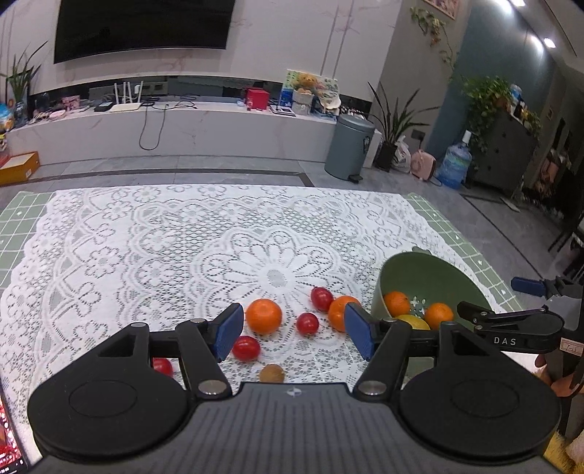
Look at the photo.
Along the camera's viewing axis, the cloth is 39 centimeters out.
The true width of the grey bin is 25 centimeters.
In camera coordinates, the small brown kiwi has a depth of 27 centimeters.
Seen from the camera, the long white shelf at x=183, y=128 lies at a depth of 147 centimeters.
